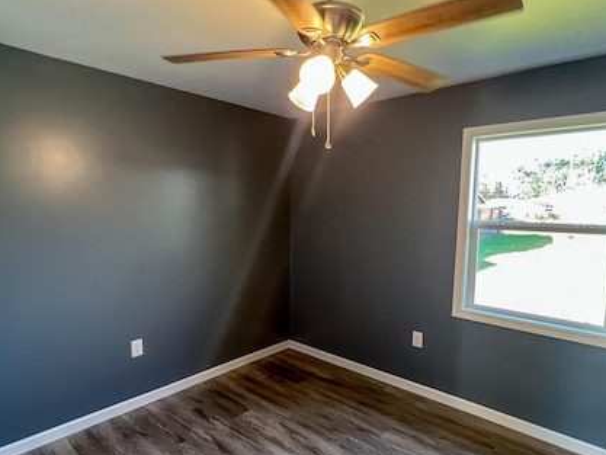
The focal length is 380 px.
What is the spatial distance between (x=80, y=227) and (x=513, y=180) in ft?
9.11

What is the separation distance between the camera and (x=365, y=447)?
2.21 m

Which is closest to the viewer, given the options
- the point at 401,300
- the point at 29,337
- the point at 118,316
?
the point at 29,337

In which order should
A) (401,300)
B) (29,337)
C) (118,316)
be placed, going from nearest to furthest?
(29,337)
(118,316)
(401,300)

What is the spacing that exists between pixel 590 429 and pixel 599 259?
3.28 ft

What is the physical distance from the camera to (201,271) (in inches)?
118

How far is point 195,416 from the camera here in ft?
8.17

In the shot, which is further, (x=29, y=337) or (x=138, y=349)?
(x=138, y=349)

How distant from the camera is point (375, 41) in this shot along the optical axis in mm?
1390

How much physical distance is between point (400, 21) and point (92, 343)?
8.15 feet

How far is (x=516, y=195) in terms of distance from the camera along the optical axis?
2.47m

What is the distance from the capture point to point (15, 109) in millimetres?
2068

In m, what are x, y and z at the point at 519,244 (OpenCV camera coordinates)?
(1.41, 0.12, 2.46)

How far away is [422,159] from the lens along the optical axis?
2815mm

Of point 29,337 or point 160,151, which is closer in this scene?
point 29,337

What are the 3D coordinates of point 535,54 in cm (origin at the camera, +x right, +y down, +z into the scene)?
(125, -92, 211)

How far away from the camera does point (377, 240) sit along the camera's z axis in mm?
3086

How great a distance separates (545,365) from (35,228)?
317cm

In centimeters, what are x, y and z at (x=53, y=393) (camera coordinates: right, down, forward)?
(-153, 102, 222)

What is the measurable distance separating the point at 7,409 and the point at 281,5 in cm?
250

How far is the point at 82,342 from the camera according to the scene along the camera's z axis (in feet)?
7.70

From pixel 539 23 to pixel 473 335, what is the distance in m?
1.87

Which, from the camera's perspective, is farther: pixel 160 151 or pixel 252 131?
pixel 252 131
